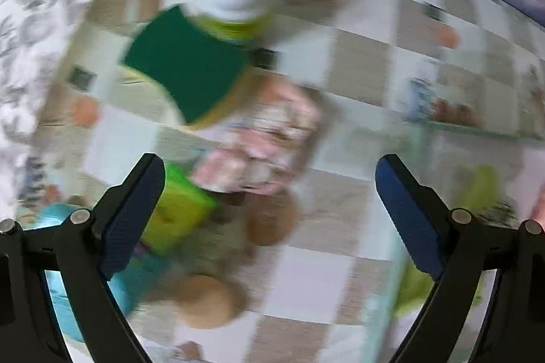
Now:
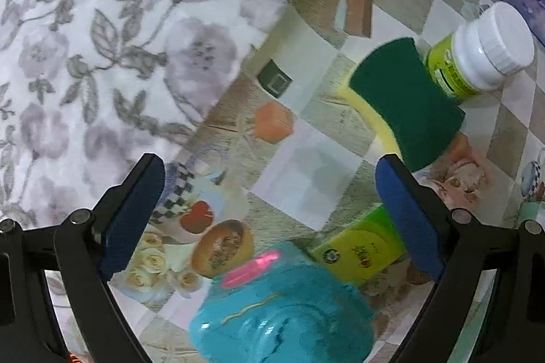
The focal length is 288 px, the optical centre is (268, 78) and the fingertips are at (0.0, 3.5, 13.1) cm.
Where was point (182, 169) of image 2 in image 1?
[34, 162]
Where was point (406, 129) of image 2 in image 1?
[183, 87]
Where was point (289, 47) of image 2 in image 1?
[90, 50]
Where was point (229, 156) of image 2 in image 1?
[62, 145]
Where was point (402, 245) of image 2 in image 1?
[213, 201]
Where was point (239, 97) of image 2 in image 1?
[59, 99]
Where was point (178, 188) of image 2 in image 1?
[35, 176]
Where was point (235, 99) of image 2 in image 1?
[56, 101]
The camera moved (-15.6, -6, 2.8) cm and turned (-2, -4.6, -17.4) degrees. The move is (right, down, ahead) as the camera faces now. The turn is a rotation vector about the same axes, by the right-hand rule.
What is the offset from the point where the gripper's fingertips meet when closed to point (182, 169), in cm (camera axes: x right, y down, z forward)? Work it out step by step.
Match in image 1: (34, 162)
Lens distortion: too large to triangulate
Estimated depth ≈ 18.9 cm
Right of the camera ≈ -6.0 cm
Down from the camera ≈ 6.4 cm
From the fingertips = (right, down, depth) − fingertips = (-6.0, 6.4, 18.9) − (0.0, 3.5, 13.1) = (-6.0, 2.9, 5.8) cm
Is that point where the fingertips would close? no
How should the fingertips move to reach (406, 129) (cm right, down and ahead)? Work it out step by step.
Match in image 1: (183, 87)
Lens distortion: too large to triangulate
Estimated depth ≈ 19.6 cm
Right of the camera ≈ 10.4 cm
Down from the camera ≈ 3.8 cm
From the fingertips = (right, down, depth) − fingertips = (10.4, 3.8, 19.6) − (0.0, 3.5, 13.1) = (10.4, 0.3, 6.5) cm
Is that point where the fingertips would close? no
